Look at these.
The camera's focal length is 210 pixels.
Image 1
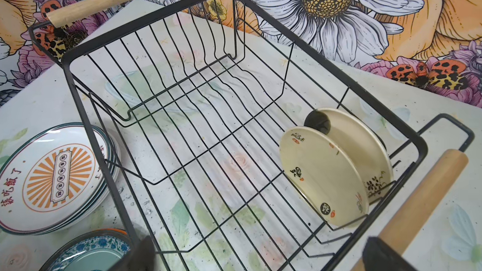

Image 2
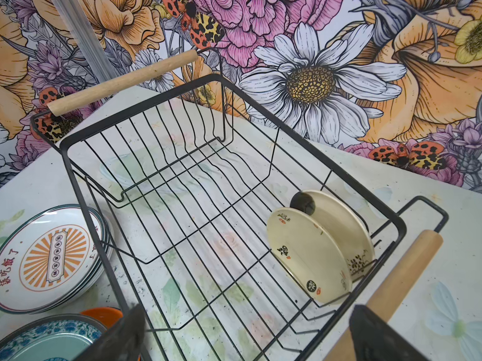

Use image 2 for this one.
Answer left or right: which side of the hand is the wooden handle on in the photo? Left.
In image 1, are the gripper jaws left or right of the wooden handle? Right.
